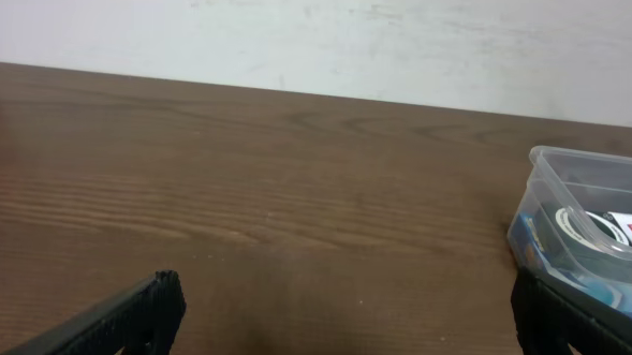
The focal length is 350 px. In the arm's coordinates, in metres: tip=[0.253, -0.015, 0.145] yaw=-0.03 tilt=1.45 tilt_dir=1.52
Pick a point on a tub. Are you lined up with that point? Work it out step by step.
Tub: pixel (552, 183)
Where the gripper would land if lowered vertically: below the picture
Offset right in the picture ≈ 0.180 m
Offset up in the picture ≈ 0.162 m
Picture right, in the arm's axes = (cos(yaw), sin(yaw)) = (cos(-0.03), sin(-0.03)) = (1.000, -0.030)
Picture up, in the arm's axes = (-sin(yaw), cos(yaw)) = (0.030, 1.000)
Move = offset right × picture right + offset up × picture up = 0.180 × (1.000, -0.030) + 0.162 × (0.030, 1.000) = (0.185, 0.157) m
Goal = tip + move = (0.253, -0.015) + (0.185, 0.157) = (0.438, 0.142) m
Length of the move = √(0.185² + 0.157²) = 0.243 m
Lined up (within 0.02 m)? 0.243 ≥ 0.02, so no
